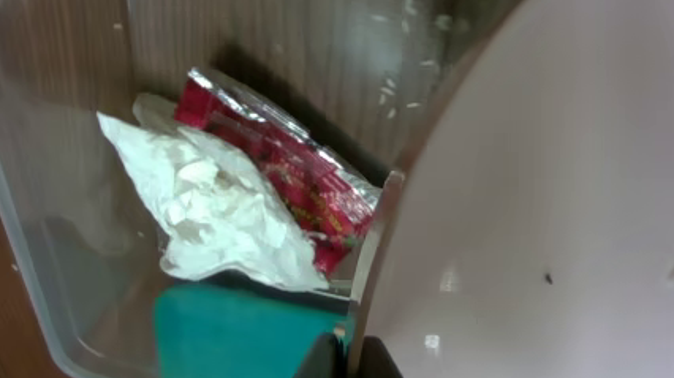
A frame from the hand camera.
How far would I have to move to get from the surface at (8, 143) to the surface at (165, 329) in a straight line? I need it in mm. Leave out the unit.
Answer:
176
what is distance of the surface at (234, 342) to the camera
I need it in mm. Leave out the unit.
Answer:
370
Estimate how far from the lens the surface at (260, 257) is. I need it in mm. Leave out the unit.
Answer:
311
